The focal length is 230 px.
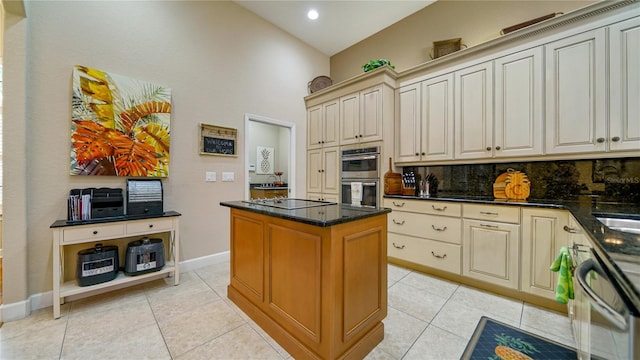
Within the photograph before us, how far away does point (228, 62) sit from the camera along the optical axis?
3.25 metres

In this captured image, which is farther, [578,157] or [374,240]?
[578,157]

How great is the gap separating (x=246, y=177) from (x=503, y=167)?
3300 millimetres

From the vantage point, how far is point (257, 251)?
1.86 metres

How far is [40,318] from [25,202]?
3.15ft

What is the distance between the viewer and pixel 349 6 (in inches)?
131

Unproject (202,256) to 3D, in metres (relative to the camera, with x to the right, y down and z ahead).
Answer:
(-1.53, 0.99, 3.02)

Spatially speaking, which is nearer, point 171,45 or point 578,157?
point 578,157

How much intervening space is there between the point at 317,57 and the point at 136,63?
116 inches

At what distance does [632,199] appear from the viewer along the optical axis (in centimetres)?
206

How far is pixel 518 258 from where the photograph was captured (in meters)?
2.15

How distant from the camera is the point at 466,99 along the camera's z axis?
2740 mm

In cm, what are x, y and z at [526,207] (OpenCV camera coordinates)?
(188, 25, 212)

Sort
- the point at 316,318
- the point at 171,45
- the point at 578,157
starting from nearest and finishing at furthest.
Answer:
the point at 316,318 → the point at 578,157 → the point at 171,45

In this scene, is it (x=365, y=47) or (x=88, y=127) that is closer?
(x=88, y=127)

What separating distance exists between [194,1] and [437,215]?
154 inches

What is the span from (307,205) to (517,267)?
203 cm

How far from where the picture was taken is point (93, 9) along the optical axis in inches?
90.1

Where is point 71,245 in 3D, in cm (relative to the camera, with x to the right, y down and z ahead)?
(-234, 62, 219)

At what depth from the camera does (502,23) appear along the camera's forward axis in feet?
9.26

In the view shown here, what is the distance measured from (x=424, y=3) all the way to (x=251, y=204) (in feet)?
12.0

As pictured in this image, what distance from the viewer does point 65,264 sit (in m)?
2.15

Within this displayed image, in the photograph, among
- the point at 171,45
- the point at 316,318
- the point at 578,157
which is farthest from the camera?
the point at 171,45
